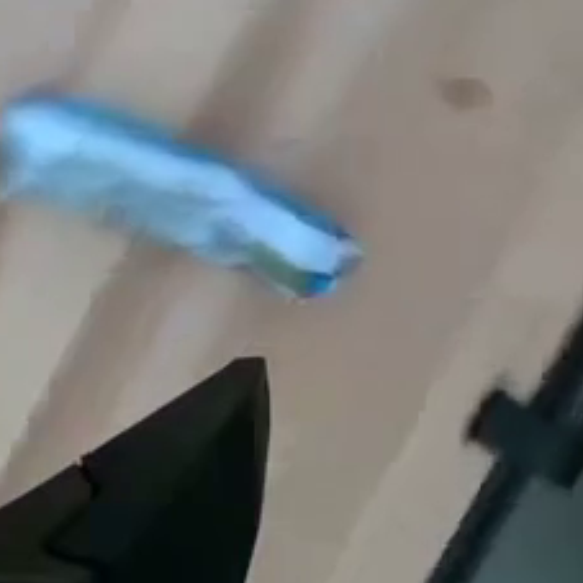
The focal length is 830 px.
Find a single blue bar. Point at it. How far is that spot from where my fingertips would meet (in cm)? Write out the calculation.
Where the fingertips would meet: pixel (461, 379), depth: about 11.0 cm
Single blue bar: pixel (175, 201), depth: about 30.2 cm
Ahead = object depth - fingertip depth = 30.2 - 11.0 = 19.2 cm
Right of the fingertips: about -8.6 cm
Down from the fingertips: about -3.1 cm
Total distance = sqrt(ahead^2 + right^2 + down^2) = sqrt(19.2^2 + (-8.6)^2 + (-3.1)^2) = 21.3 cm
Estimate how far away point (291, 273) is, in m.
0.320
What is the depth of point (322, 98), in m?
0.323
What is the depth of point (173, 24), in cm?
30.4
